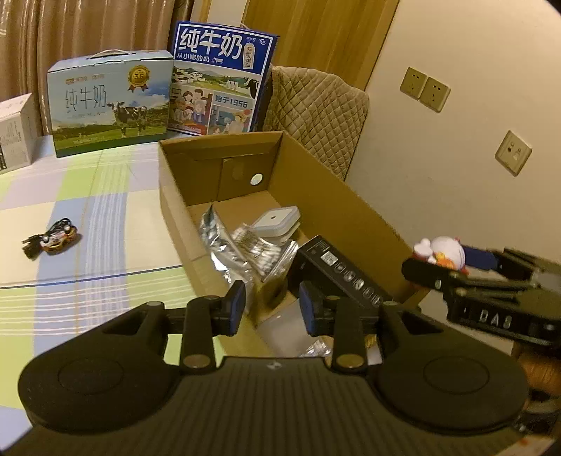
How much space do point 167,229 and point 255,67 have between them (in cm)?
36.7

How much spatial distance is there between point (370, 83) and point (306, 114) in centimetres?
31.2

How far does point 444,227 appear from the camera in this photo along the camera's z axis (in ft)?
2.150

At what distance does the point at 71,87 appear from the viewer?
337 mm

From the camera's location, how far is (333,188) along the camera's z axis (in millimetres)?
359

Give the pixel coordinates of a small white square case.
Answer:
[277, 221]

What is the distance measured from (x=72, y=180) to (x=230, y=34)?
1.393ft

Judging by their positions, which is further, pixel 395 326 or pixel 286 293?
pixel 286 293

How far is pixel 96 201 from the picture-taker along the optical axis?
37.2 centimetres

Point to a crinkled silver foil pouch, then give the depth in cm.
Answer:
(217, 239), 30.2 cm

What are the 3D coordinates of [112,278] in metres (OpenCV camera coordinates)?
(-0.212, 0.072, 0.291)

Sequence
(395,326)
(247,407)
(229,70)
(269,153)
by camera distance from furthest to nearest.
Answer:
(229,70)
(269,153)
(395,326)
(247,407)

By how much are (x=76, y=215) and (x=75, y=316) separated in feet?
0.594

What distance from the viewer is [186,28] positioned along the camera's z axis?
41.9 centimetres

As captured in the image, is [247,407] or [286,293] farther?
[286,293]

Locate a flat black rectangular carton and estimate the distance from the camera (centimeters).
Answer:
[337,267], 29.5 centimeters

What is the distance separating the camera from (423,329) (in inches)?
2.91

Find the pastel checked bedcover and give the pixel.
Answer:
[88, 218]

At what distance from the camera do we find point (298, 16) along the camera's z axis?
536 mm

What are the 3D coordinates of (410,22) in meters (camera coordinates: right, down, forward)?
(0.439, -0.648, 0.570)

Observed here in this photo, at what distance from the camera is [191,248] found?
0.255 metres

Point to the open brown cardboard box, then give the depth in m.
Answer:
[351,210], 0.341 m
